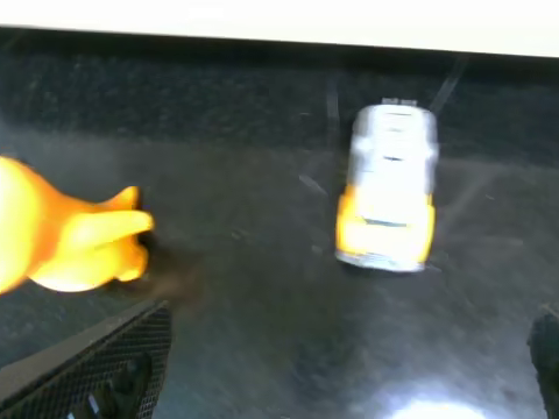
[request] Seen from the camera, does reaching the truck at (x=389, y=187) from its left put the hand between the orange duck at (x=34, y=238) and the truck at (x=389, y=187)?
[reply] yes
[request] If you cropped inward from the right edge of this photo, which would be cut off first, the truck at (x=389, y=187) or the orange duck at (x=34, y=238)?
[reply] the truck
